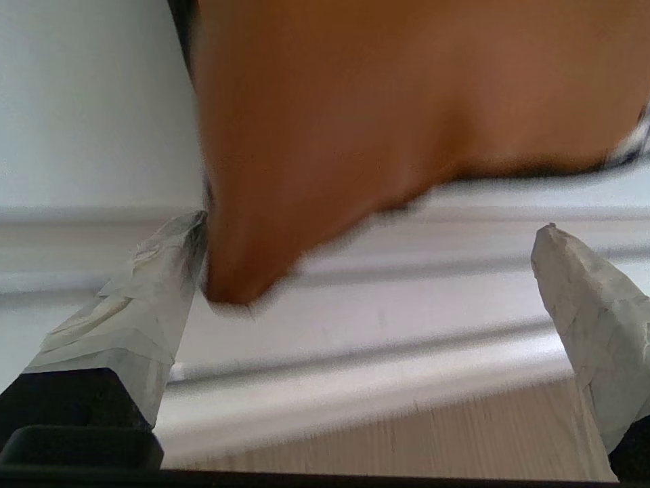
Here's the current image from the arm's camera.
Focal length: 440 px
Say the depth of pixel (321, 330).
Pixel (321, 330) lies at roughly 9.0 inches from the camera.
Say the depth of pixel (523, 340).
Pixel (523, 340) lies at roughly 11.0 inches from the camera.
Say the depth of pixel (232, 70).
Pixel (232, 70) lies at roughly 4.9 inches from the camera.
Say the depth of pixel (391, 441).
Pixel (391, 441) lies at roughly 12.1 inches from the camera.
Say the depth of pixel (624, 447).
Pixel (624, 447) lies at roughly 3.5 inches from the camera.
